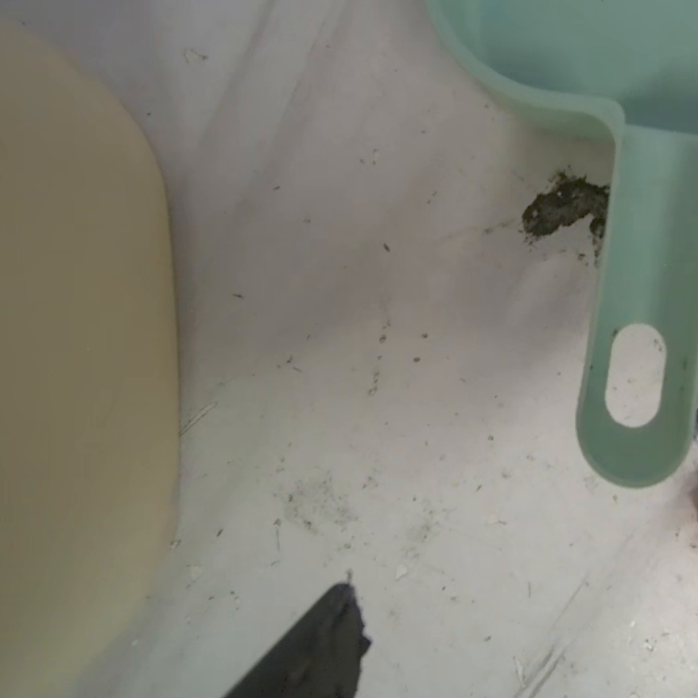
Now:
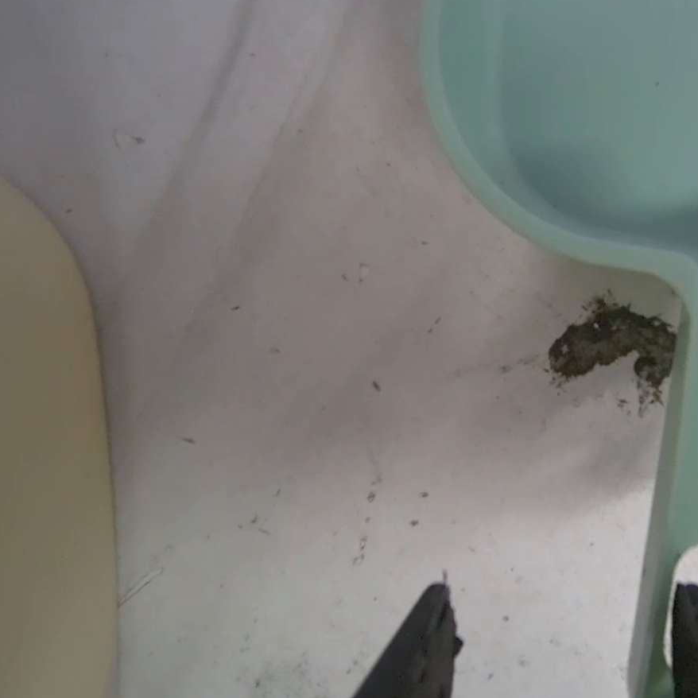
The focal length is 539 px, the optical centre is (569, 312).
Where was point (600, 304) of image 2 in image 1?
[562, 176]
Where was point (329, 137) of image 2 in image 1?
[350, 51]
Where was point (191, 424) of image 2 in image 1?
[240, 282]
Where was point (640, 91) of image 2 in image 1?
[589, 7]
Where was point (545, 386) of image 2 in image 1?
[520, 244]
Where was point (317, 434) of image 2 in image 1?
[339, 288]
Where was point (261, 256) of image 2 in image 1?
[296, 146]
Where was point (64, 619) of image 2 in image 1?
[144, 421]
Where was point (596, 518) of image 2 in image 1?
[562, 352]
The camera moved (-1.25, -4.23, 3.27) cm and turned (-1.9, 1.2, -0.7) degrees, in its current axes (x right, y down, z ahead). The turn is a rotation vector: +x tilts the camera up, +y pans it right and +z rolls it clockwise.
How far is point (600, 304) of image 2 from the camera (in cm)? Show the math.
Same point in image 1: (562, 176)
Lens distortion: small, but non-square pixels can throw off triangulation
Estimated depth ~ 13.0 cm
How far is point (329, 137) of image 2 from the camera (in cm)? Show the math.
Same point in image 1: (350, 51)
Lens distortion: small, but non-square pixels can throw off triangulation
Estimated depth ~ 12.8 cm
